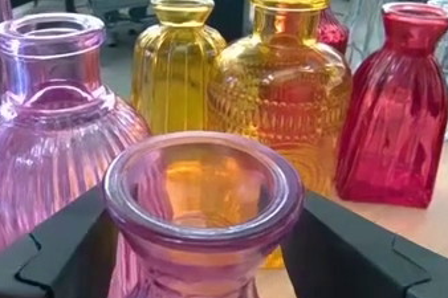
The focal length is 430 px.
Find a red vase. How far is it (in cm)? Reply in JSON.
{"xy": [392, 135], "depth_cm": 24.0}
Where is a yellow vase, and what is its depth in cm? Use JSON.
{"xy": [281, 81], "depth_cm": 18.0}
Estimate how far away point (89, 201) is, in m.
0.089
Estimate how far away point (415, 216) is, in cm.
24.4
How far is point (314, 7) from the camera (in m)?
0.177
